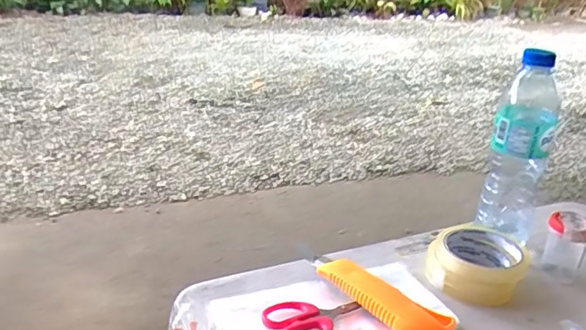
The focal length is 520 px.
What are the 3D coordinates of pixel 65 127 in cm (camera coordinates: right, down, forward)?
(-108.3, -18.0, 245.7)

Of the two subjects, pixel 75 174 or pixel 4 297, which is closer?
pixel 4 297

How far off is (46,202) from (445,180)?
161.5 cm

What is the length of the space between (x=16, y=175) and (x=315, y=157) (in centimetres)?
131.0

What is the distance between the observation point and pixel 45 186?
1.992 metres

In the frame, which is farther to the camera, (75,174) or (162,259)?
(75,174)

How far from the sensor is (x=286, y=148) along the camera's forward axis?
263.5 centimetres

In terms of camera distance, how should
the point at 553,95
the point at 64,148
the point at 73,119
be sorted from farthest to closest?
the point at 73,119 → the point at 64,148 → the point at 553,95

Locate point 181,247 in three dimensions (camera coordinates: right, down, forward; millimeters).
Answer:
(-391, 288, 1805)

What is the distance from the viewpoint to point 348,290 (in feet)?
1.625

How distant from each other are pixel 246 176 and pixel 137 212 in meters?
0.533

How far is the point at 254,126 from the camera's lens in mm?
2824

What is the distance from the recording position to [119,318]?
1459mm

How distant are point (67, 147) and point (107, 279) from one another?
1006 millimetres

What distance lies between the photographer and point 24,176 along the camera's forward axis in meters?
1.995

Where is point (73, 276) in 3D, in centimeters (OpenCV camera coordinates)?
(-66.5, 33.6, 156.3)

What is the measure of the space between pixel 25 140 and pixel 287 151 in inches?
47.48

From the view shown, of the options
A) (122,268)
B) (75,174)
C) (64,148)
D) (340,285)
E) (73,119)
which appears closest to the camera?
(340,285)

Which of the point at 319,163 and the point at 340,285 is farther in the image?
the point at 319,163

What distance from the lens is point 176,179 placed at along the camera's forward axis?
87.18 inches

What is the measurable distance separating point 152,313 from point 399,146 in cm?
169.1

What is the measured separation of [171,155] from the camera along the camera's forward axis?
7.924ft

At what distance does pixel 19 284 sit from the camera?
1523mm
